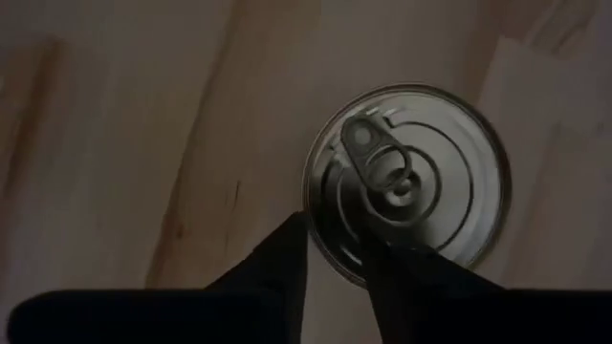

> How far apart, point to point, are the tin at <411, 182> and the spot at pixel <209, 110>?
~10.8 centimetres
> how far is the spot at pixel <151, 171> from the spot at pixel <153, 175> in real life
It comes to 0.2 centimetres.
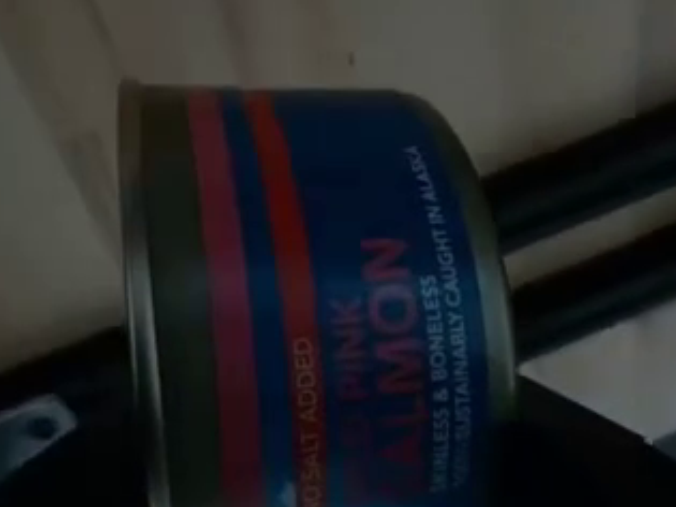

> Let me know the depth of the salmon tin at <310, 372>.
The salmon tin at <310, 372> sits about 7.5 centimetres away.
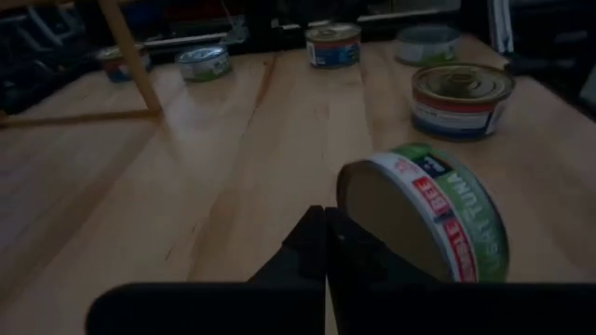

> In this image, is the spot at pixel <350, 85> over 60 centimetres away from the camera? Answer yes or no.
No
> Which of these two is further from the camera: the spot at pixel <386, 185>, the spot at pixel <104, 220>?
The farther one is the spot at pixel <104, 220>.
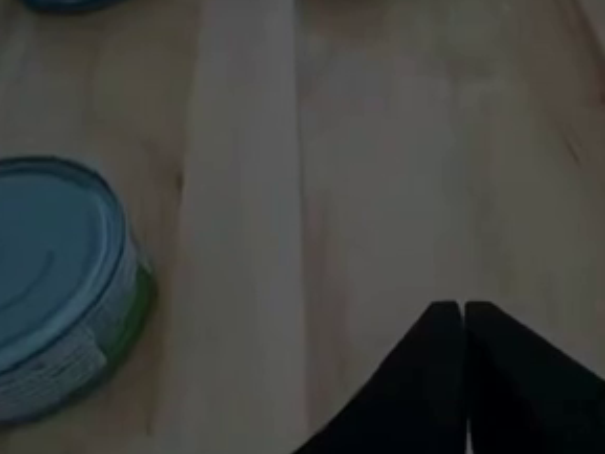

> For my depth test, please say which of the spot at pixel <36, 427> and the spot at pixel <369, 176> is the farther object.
Looks like the spot at pixel <369, 176>.
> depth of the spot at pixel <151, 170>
I'd say 28.4 centimetres.
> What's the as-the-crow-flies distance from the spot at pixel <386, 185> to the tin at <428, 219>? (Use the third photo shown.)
approx 2.1 centimetres
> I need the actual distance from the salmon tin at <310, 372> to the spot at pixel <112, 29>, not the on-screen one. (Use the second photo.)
roughly 14.0 centimetres
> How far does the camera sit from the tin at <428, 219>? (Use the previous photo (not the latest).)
10.7 centimetres or so.
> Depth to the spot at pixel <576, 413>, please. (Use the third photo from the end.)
Close to 8.8 centimetres.
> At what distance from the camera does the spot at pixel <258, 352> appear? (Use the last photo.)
22.5 centimetres, roughly.
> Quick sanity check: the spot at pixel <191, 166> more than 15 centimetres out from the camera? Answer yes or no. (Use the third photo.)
Yes
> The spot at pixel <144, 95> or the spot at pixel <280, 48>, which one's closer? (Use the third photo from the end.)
It's the spot at pixel <144, 95>.
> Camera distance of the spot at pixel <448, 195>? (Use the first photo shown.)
About 16.0 centimetres from the camera.
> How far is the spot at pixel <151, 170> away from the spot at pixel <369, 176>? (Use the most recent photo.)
Estimated: 8.9 centimetres.
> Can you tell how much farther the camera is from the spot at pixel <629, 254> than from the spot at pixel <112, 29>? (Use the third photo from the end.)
Around 8.9 centimetres, I think.
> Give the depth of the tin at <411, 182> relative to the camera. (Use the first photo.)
The camera is 15.8 centimetres from the tin at <411, 182>.
